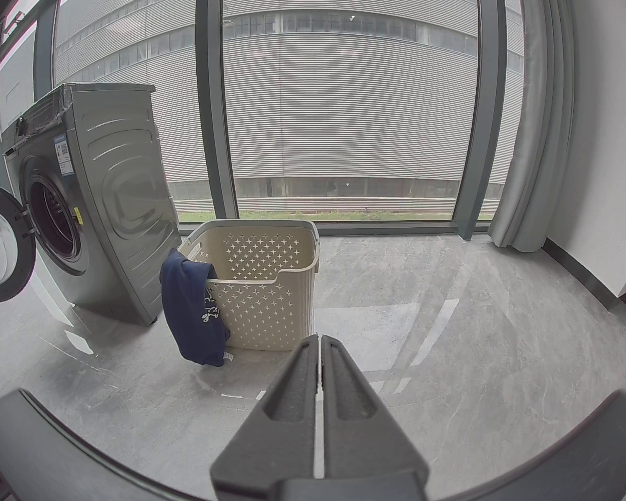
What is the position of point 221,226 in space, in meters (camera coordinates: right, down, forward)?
(-0.303, -0.076, 0.682)

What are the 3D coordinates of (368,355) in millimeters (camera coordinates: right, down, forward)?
(177, 341, 662)

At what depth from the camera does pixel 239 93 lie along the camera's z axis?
2.986ft

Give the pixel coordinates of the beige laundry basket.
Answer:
(262, 278)

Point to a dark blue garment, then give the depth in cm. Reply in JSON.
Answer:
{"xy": [192, 310], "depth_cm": 47.5}

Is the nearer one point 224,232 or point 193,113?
point 224,232

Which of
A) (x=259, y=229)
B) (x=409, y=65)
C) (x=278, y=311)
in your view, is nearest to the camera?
(x=278, y=311)

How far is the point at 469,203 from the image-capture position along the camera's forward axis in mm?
1143

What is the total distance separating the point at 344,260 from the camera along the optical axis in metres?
1.084

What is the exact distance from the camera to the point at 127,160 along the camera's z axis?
531 mm

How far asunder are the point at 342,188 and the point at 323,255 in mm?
417

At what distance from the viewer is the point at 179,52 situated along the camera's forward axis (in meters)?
0.733

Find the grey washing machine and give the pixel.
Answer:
(114,184)

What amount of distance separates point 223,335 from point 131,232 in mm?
456

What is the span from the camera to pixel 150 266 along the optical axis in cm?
70.3

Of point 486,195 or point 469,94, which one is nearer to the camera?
point 469,94

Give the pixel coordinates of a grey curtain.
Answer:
(531, 109)

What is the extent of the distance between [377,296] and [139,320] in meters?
0.934

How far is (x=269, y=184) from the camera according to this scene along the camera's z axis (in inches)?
47.50

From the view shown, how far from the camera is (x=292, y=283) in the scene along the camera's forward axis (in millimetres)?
499

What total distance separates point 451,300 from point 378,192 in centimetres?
73.0
